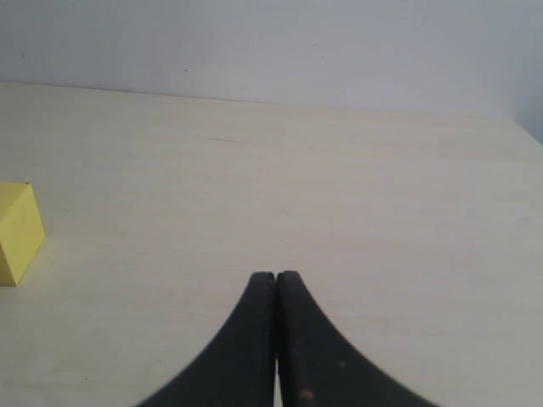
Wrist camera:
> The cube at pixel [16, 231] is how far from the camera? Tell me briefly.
About 31 cm.
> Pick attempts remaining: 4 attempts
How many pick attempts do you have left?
4 attempts
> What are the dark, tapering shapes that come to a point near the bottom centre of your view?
They are the fingers of my gripper.
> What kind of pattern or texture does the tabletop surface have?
Faint, pale wood grain
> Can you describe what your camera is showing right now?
I see a mostly empty, light-coloured tabletop with a plain pale wall behind it. A yellow block is partly in view at the left edge. My dark gripper fingers reach up from the bottom of the view.
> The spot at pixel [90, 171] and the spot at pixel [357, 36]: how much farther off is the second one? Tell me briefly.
The spot at pixel [357, 36] is farther by 16 cm.
